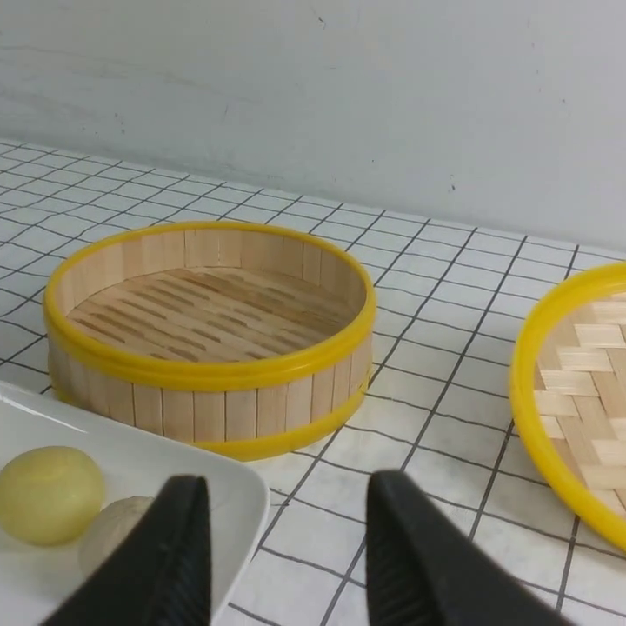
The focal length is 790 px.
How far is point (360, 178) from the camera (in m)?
0.85
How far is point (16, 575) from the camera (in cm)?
38.8
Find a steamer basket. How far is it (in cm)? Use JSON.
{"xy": [209, 314], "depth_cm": 58.3}
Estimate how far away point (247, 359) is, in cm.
52.7
